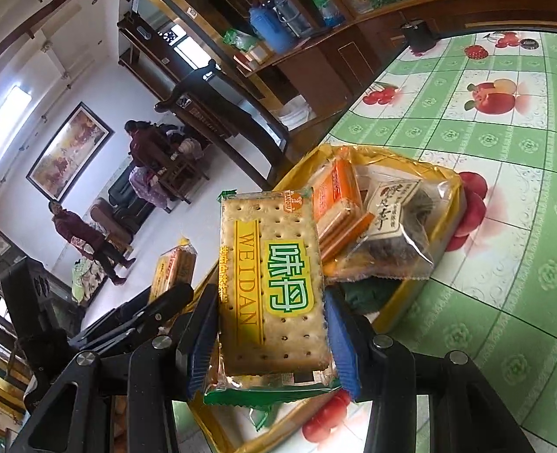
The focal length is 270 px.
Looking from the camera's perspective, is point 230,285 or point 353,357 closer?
point 353,357

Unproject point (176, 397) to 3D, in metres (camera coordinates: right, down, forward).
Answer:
(-0.029, 0.049, 0.061)

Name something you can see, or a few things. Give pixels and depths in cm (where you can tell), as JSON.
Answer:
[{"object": "green fruit-print cloth", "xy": [524, 165]}, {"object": "green WEIDAN cracker pack", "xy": [274, 283], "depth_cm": 10.9}, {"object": "orange cracker pack", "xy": [335, 200], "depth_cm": 20.4}]

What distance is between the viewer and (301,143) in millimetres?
1081

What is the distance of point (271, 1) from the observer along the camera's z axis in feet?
4.028

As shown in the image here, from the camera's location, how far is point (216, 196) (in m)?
2.691

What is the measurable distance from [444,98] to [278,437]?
0.414m

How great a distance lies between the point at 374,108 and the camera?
0.369 metres

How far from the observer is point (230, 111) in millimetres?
973

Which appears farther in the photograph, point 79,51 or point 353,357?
point 79,51

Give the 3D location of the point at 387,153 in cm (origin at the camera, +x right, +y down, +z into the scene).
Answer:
(10.5, -6.9, 23.6)

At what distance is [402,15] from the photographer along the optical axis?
816mm

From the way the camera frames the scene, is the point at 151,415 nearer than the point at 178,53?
Yes

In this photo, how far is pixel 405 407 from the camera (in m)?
0.046

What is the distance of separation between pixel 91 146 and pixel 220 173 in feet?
9.457

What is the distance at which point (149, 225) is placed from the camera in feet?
12.413

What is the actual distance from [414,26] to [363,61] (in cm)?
97.4

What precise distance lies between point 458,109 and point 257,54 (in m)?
1.750
